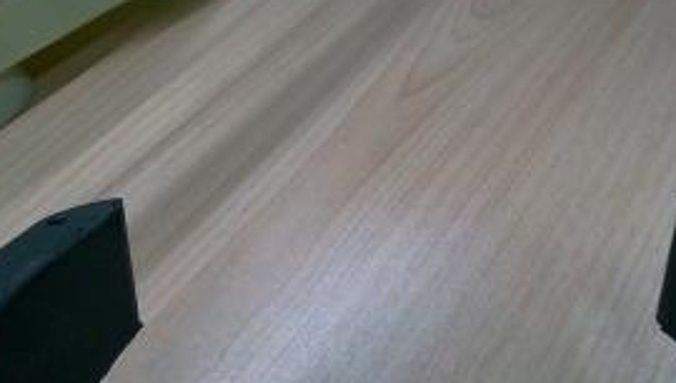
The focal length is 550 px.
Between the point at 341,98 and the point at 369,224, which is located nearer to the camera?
the point at 369,224

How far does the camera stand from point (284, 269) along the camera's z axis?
14.2 cm

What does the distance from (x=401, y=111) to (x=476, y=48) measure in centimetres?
3.8

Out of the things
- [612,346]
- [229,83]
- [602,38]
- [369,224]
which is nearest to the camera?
[612,346]

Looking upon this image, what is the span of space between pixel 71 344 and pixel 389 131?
0.112 metres

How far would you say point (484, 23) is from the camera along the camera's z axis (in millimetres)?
191

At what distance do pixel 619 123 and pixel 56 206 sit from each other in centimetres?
17.1

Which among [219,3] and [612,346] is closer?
[612,346]

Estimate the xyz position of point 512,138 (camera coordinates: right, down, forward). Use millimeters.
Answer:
(50, -15, 156)

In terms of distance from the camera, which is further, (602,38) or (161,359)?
(602,38)

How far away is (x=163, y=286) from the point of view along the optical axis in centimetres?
14.5

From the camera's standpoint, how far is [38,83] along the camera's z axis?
0.218m

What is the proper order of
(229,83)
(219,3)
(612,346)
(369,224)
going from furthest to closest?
(219,3), (229,83), (369,224), (612,346)

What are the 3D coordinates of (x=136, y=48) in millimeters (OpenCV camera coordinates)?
(-82, -58, 221)

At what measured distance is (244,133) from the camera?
0.177 m

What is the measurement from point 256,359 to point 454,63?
113 mm

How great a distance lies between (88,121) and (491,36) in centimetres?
14.6

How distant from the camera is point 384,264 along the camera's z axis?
0.452 feet

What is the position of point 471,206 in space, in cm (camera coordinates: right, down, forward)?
(3.5, 0.4, 14.4)

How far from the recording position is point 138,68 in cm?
21.1

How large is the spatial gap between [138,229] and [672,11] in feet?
0.604

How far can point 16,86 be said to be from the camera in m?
0.202

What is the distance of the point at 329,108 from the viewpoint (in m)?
0.178
